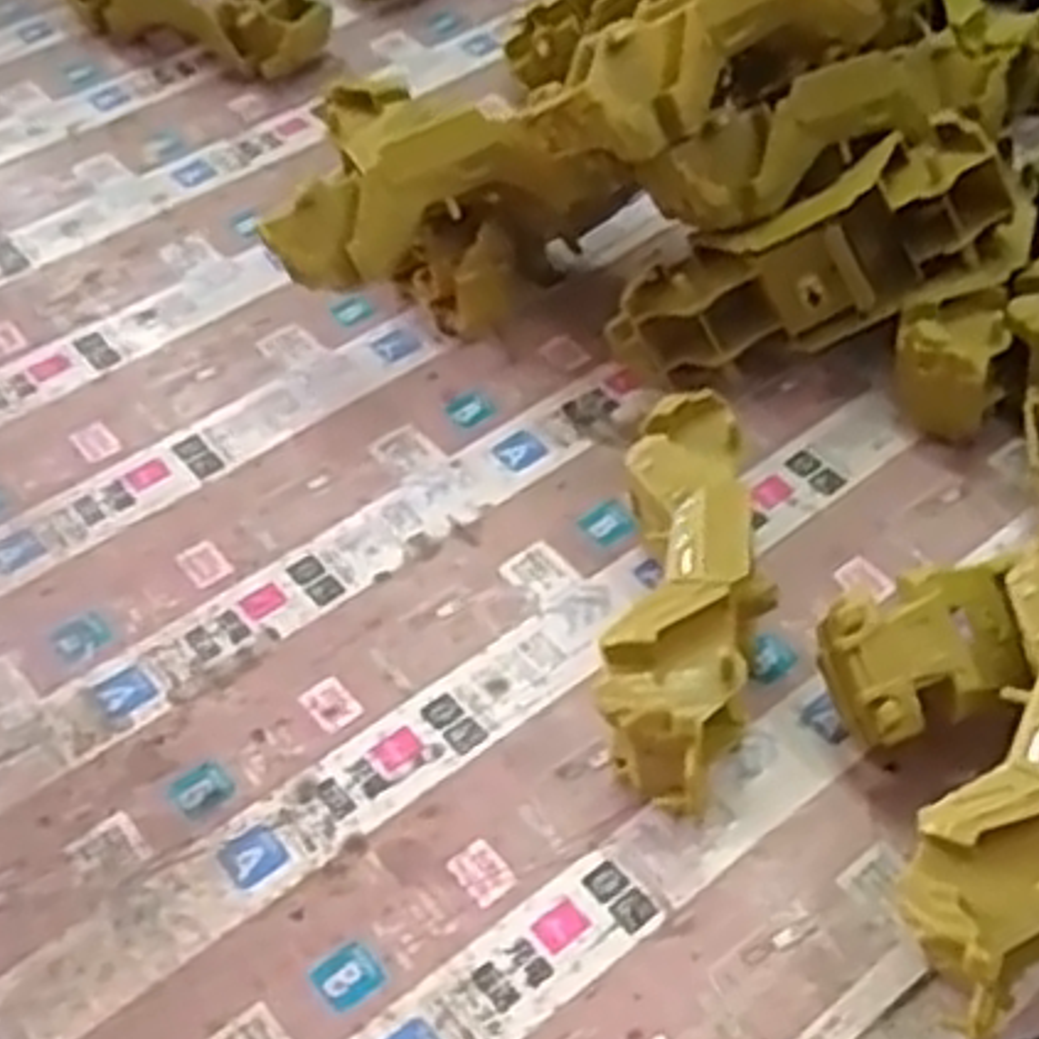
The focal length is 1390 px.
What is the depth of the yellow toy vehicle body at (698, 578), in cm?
50.8
